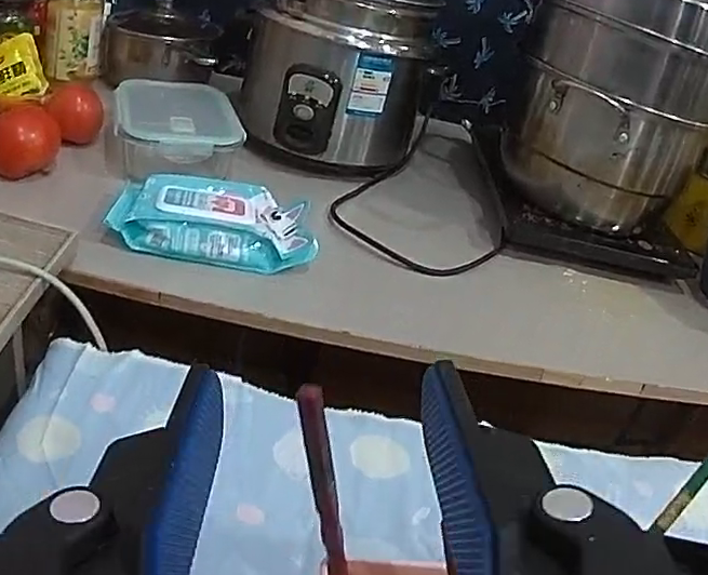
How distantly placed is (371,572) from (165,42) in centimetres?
83.0

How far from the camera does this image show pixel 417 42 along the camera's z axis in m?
0.789

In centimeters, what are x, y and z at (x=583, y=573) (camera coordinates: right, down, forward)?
(2.7, 3.4, 6.9)

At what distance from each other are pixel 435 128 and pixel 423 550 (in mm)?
830

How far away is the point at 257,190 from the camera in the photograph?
67.7cm

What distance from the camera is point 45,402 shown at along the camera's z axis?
1.445 feet

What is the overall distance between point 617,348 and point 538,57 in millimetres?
356

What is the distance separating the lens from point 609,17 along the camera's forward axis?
65.9 cm

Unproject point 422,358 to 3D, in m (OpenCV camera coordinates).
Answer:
(0.061, 0.064, 0.594)

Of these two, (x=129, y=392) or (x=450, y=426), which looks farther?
(x=129, y=392)

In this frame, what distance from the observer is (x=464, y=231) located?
0.805m

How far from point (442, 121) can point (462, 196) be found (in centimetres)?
29.4

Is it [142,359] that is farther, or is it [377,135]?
[377,135]

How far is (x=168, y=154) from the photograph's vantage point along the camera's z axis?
26.72 inches

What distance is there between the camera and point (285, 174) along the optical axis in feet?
2.682

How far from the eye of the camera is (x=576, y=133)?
0.726 metres

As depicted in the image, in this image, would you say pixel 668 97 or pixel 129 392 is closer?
pixel 129 392
